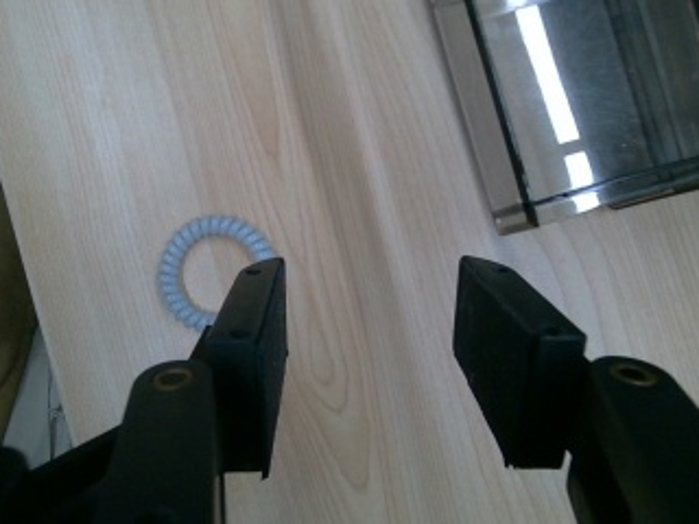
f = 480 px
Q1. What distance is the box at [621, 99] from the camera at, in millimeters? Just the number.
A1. 235

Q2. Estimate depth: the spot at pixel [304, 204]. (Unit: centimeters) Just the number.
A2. 21.8

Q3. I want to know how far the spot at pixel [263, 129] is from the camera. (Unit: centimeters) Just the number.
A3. 21.6

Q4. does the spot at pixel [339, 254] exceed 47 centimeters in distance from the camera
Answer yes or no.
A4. No

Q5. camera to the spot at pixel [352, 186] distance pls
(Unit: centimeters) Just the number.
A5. 22.0

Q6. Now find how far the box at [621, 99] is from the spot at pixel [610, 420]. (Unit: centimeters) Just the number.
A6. 22.2

